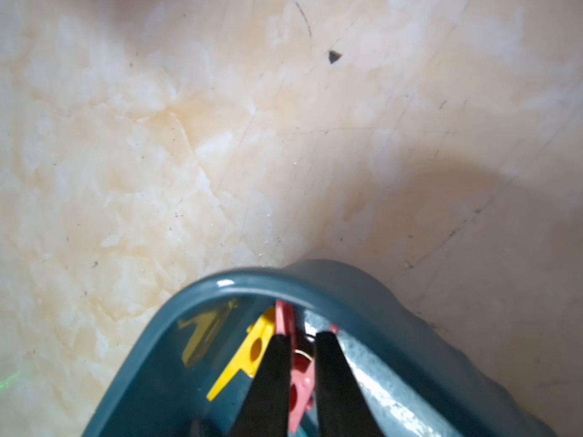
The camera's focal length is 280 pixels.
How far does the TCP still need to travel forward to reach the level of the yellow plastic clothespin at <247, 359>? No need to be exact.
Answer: 2 centimetres from the fingertips.
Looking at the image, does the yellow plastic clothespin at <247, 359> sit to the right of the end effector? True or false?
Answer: False.
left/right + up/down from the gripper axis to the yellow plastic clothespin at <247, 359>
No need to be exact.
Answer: Go 2 centimetres left and 3 centimetres down.
